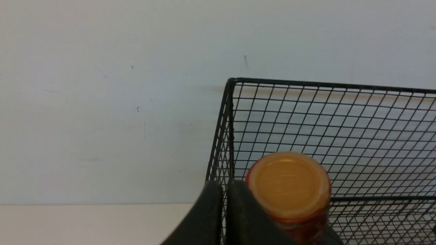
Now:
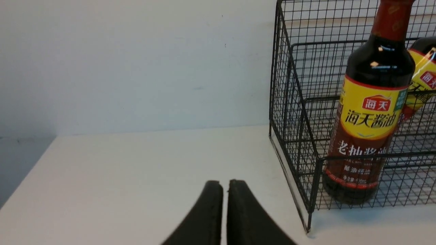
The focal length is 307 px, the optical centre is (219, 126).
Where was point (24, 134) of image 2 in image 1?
out of view
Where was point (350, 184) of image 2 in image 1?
out of view
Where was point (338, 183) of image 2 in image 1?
out of view
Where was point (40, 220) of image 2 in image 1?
out of view
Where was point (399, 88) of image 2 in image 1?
out of view
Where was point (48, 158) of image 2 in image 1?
out of view
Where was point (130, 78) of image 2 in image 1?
out of view
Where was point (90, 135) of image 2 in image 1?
out of view
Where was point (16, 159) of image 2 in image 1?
out of view
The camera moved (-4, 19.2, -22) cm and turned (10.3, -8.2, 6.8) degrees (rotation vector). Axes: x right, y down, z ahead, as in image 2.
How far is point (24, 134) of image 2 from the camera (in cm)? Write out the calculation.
In image 1: out of view, so can't triangulate
Depth ≈ 61.5 cm
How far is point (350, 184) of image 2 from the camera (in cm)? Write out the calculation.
In image 1: out of view, so can't triangulate
Depth ≈ 36.6 cm
